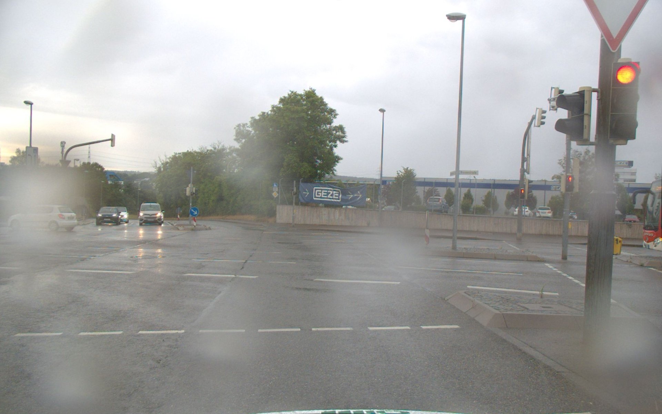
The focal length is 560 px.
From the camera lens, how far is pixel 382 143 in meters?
39.3

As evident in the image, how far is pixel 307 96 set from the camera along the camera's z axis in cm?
4819

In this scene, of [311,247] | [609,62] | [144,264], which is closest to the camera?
[609,62]

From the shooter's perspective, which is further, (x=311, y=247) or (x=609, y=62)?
(x=311, y=247)

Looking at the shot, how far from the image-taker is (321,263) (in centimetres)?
1538

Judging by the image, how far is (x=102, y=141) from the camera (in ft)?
135

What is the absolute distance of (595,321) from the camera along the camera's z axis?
6348 mm

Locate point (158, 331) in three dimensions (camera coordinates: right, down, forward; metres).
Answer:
(-2.18, 1.49, 6.82)

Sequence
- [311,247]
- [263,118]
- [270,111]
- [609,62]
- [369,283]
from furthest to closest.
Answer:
1. [263,118]
2. [270,111]
3. [311,247]
4. [369,283]
5. [609,62]

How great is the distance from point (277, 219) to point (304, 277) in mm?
35244

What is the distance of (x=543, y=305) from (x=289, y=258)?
32.6ft

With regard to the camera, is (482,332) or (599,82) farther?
(482,332)

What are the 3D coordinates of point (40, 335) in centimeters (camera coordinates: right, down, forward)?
(-346, 146, 650)

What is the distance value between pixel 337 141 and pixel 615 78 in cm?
4442

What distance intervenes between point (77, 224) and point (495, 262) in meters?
25.5

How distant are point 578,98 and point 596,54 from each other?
1.66ft

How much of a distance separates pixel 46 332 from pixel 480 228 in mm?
30953

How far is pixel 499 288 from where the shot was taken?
1087 centimetres

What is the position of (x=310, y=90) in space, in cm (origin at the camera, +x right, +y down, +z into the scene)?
(-228, -956, 4959)

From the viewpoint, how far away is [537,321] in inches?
292

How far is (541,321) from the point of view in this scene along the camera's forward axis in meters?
7.40

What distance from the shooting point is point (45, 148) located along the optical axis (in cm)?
3800

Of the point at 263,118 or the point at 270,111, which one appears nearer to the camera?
the point at 270,111
